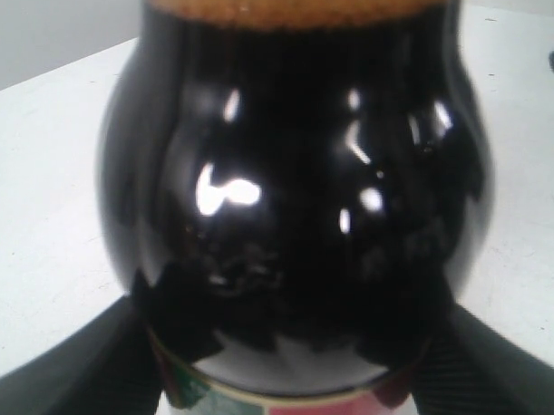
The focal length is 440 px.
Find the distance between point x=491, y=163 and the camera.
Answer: 33.3 cm from the camera.
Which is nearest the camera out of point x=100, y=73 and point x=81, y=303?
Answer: Point x=81, y=303 is closer to the camera.
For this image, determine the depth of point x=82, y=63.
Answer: Maybe 52.6 cm.
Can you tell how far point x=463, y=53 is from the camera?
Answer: Its depth is about 49.8 cm.
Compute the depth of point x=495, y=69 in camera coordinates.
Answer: About 45.7 cm.
